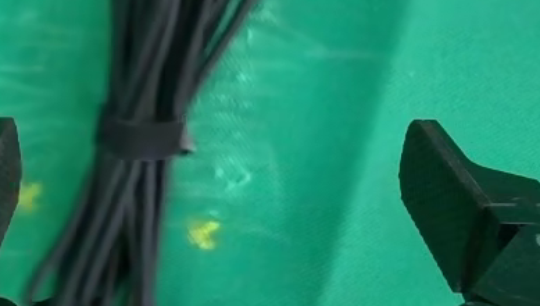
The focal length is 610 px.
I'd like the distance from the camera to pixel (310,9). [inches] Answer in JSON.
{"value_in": 8.1}

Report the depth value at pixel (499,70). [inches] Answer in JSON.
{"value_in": 8.8}

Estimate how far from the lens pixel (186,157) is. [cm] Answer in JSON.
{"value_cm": 21.2}

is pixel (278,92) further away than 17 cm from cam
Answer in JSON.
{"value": true}

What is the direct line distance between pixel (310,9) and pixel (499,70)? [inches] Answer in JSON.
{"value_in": 2.8}

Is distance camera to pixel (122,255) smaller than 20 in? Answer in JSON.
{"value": true}

